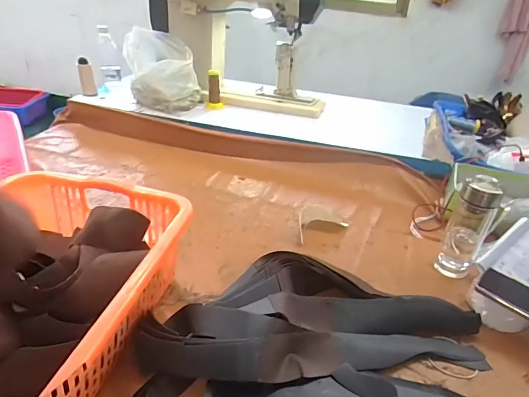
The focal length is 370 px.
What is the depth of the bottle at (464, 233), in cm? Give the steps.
Edges: (489, 177), (451, 277)
Real size ≈ 20.6 cm
Size in the image = √((489 − 451)² + (277 − 177)²) = 107 px
Depth = focal length × real size ÷ size in the image = 370 × 20.6 ÷ 107 = 71.2 cm
